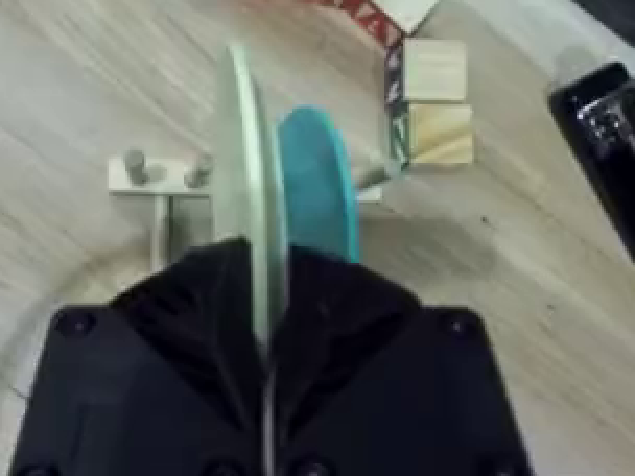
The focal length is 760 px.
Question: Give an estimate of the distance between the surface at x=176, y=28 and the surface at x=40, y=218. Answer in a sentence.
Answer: The distance of the surface at x=176, y=28 from the surface at x=40, y=218 is about 11.1 cm.

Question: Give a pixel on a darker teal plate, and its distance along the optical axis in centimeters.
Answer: x=318, y=188, 27.2 cm

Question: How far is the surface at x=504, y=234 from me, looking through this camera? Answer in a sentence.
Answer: In this image, the depth of the surface at x=504, y=234 is roughly 38.7 cm.

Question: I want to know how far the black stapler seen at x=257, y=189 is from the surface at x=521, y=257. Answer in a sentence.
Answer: No black stapler in view, so I can't say.

